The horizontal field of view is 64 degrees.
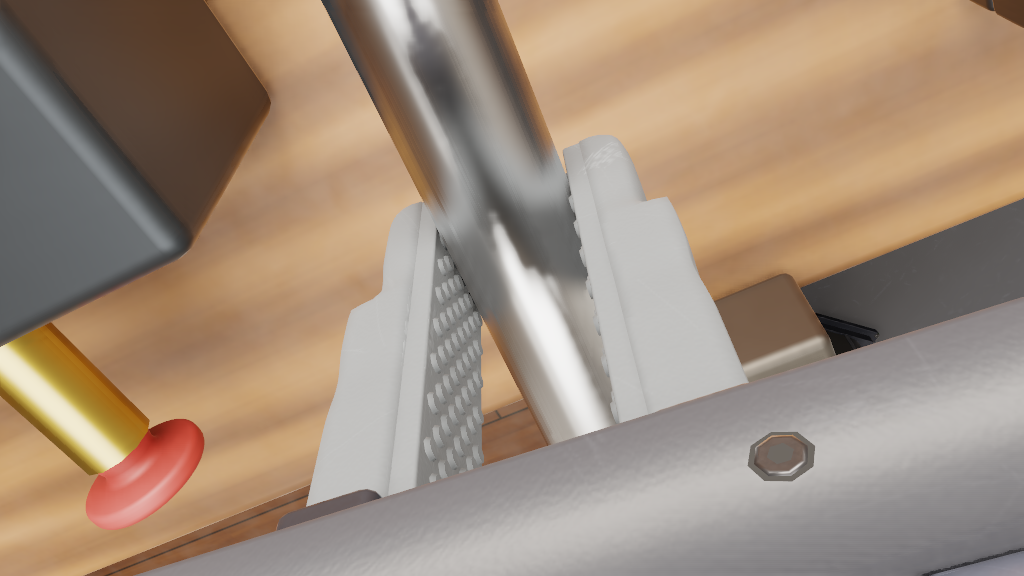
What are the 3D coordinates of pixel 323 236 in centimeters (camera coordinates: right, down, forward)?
(-8.3, -2.3, 36.4)

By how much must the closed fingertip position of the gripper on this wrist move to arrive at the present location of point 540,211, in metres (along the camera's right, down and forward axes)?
(0.003, 0.001, -0.024)

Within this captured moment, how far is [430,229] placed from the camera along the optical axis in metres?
0.142

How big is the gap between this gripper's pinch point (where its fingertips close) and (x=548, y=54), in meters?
0.185

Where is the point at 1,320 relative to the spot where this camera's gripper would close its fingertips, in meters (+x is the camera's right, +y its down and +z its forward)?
(-0.149, 0.023, 0.083)

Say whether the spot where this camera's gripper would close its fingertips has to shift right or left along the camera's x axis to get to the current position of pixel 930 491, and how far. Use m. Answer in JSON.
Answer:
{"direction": "right", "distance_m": 0.026}

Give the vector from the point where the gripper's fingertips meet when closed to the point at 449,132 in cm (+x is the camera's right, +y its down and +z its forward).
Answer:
(-1.1, -0.9, -3.4)

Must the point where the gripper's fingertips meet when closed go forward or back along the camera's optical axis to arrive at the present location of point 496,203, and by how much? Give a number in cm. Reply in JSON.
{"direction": "back", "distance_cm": 2.7}

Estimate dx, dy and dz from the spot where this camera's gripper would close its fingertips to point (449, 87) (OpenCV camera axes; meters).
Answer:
(-0.010, -0.015, -0.038)

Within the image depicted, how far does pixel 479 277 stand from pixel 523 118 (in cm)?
2.8

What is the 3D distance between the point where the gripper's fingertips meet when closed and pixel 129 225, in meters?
0.125

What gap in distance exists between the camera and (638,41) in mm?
321

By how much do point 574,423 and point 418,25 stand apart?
78 millimetres

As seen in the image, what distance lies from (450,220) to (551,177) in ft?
0.057

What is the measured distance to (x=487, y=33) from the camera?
0.386 ft

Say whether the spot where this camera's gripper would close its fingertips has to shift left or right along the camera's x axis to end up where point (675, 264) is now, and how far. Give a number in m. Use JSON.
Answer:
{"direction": "right", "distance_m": 0.020}

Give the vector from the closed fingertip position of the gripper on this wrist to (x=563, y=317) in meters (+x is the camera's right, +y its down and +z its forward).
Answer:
(0.007, 0.019, -0.015)

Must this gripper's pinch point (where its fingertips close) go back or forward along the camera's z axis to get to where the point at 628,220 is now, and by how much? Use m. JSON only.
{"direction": "back", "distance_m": 0.038}

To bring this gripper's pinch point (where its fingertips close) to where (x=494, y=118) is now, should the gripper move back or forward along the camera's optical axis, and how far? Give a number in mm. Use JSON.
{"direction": "back", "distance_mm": 34}

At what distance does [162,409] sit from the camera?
41.5cm
